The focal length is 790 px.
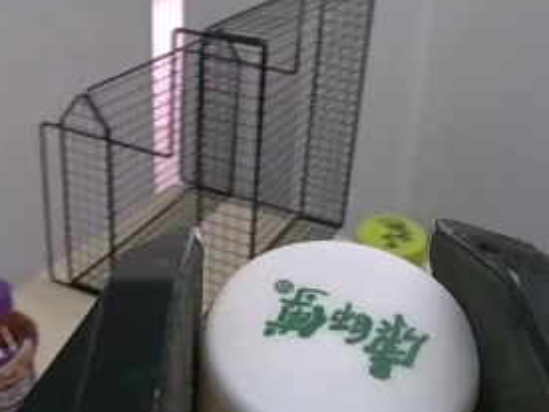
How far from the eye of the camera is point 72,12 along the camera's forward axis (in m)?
0.95

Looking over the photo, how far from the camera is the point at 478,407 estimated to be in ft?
0.28

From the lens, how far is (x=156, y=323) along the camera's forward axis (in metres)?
0.07

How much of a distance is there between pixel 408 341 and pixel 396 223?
0.23 metres

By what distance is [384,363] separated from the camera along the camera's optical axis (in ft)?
0.26

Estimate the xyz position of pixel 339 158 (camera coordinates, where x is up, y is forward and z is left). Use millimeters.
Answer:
(59, 965, -79)

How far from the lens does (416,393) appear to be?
0.256ft

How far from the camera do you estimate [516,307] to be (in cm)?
7.9

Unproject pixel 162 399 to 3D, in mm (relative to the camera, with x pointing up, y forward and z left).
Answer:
(-16, 66, 9)

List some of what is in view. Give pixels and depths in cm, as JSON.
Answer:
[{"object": "white cap", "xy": [339, 369], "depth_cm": 8.0}]

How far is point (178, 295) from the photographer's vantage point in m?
0.08

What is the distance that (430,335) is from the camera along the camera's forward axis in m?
0.08
